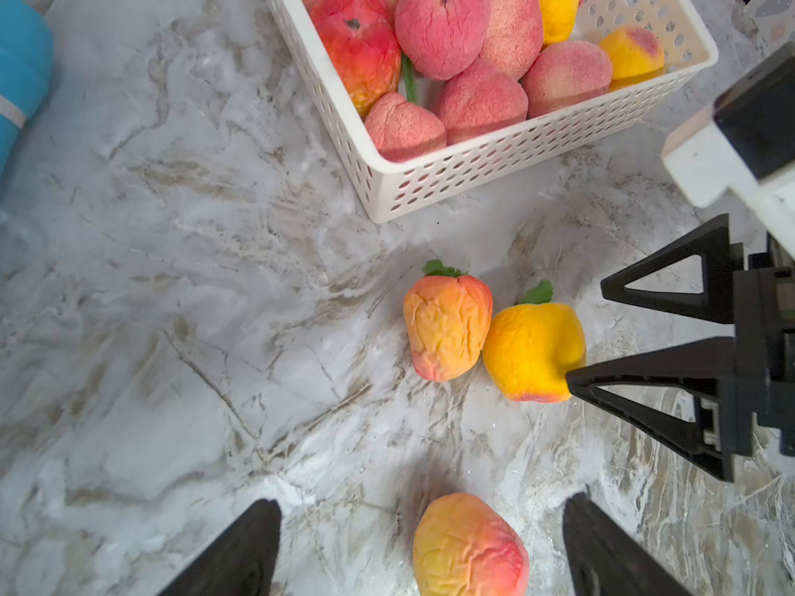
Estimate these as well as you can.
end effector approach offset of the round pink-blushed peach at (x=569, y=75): 26.1 cm.
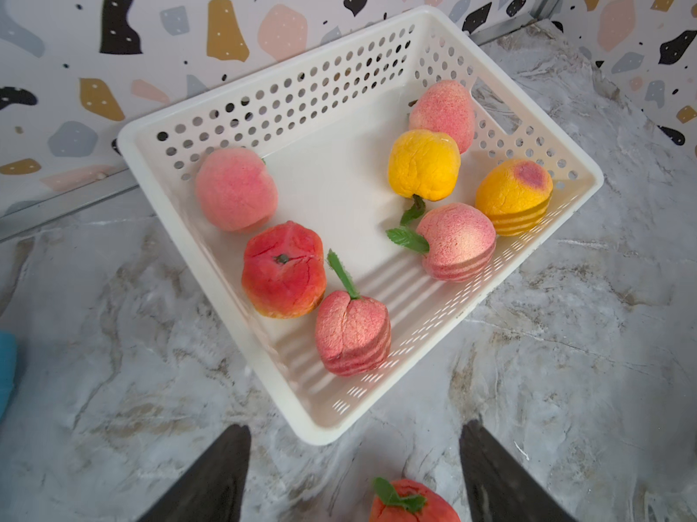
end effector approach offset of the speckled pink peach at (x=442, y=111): 26.9 cm.
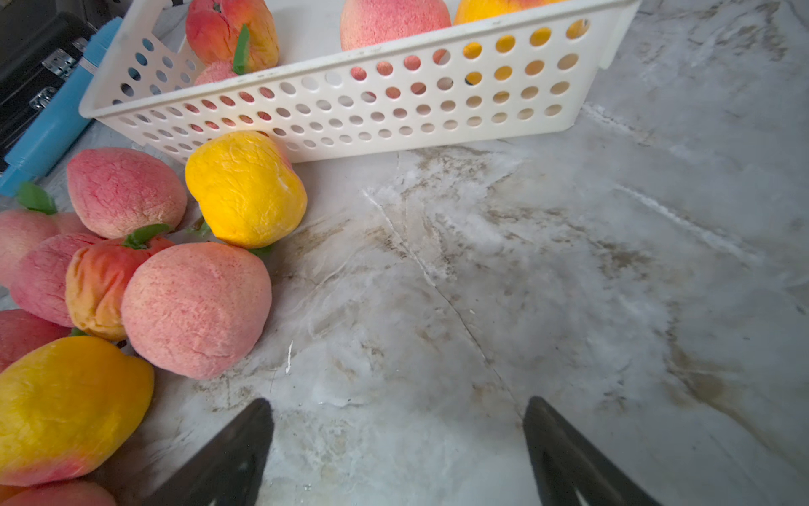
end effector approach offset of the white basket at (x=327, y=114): 12.8 cm.
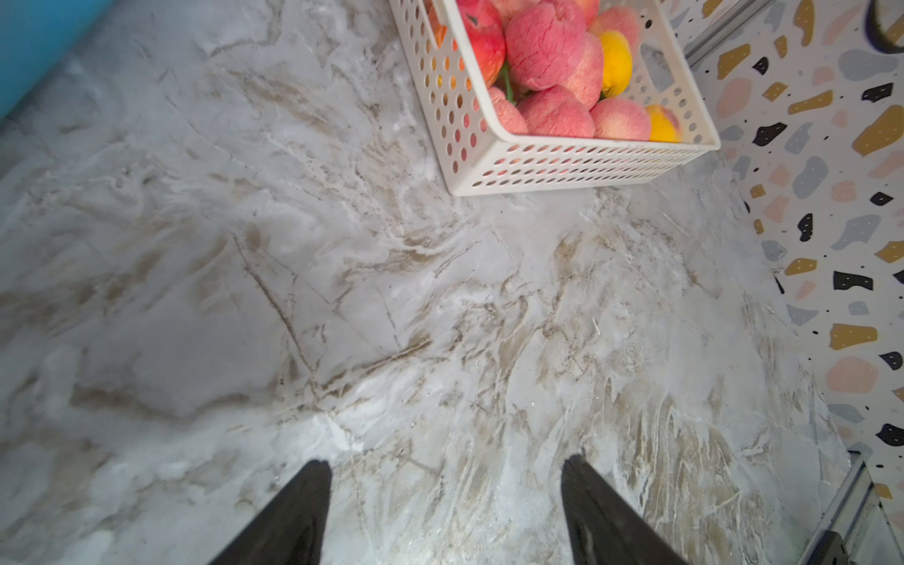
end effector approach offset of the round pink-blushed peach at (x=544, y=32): 22.5 cm.
